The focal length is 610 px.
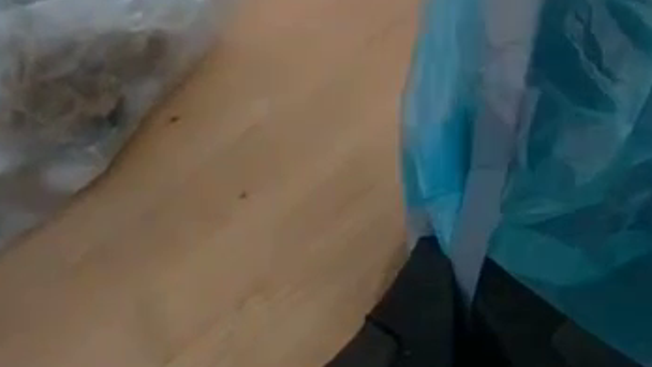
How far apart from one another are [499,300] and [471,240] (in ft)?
0.049

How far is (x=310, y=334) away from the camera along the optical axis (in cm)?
38.2

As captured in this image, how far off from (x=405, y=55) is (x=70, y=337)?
0.282m

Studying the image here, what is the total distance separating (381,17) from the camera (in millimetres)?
439

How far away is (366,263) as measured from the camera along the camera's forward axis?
39.3cm

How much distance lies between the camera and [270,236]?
397mm

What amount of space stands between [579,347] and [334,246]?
33.2 centimetres

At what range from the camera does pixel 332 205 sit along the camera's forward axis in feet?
1.322

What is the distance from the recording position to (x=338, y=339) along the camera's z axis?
0.381m

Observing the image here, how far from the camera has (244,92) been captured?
42.3 cm

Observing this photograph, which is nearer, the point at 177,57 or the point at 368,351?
the point at 368,351

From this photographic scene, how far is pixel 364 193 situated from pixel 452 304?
1.065 feet

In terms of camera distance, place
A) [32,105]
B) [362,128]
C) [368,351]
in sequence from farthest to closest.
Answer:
[362,128] > [32,105] > [368,351]

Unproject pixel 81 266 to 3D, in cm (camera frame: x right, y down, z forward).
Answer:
(-14.8, 5.1, 39.2)

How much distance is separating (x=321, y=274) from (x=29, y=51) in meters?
0.208

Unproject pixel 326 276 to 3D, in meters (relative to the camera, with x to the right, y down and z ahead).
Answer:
(0.002, 0.059, 0.391)

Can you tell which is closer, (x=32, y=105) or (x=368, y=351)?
(x=368, y=351)

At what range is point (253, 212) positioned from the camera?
15.80 inches

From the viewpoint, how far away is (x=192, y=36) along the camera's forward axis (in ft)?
1.285

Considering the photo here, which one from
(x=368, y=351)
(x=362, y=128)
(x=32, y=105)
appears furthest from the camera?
(x=362, y=128)

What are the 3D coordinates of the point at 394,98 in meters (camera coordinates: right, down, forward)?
(0.049, -0.060, 0.422)

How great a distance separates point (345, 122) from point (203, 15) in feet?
0.374
